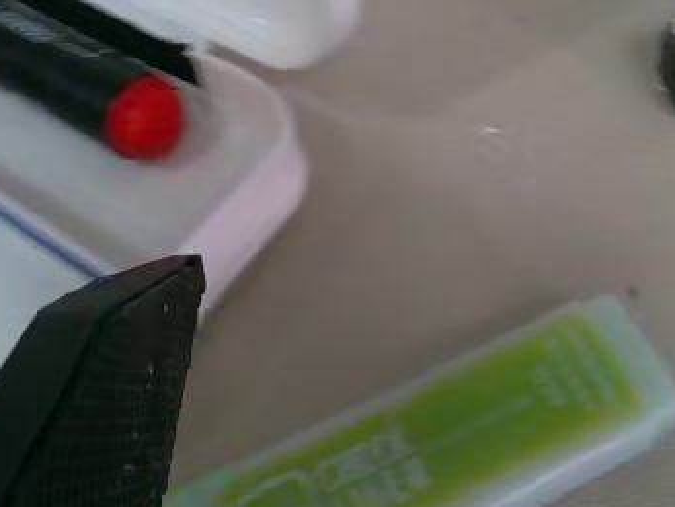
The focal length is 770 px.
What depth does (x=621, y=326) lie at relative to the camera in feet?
0.388

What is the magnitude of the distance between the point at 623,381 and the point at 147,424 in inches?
2.73

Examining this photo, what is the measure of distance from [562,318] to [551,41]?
0.078 meters

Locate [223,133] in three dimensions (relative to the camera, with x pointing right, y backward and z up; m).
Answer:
(-0.024, -0.164, 0.026)

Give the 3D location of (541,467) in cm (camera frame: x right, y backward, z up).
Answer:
(2.9, -10.9, -3.1)

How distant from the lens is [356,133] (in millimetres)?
162

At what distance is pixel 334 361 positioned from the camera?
0.444ft

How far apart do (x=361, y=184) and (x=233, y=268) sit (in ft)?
0.102

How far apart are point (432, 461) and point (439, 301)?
0.035 metres

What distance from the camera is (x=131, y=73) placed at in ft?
0.514

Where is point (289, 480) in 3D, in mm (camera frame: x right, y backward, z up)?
(-7, -114, -33)

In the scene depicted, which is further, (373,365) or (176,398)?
(373,365)

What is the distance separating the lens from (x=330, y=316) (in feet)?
0.457

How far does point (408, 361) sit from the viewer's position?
0.440ft

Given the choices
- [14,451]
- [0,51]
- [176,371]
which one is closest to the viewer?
[14,451]

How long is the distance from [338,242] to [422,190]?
2.0cm

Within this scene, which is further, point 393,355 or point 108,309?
point 393,355

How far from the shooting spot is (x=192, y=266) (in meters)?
0.101

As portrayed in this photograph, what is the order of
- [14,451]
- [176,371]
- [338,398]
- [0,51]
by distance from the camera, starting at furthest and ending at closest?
[0,51] → [338,398] → [176,371] → [14,451]

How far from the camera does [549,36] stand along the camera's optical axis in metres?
0.170

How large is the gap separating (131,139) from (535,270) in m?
0.084

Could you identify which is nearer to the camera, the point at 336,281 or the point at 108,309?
the point at 108,309

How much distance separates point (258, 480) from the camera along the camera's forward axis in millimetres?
115
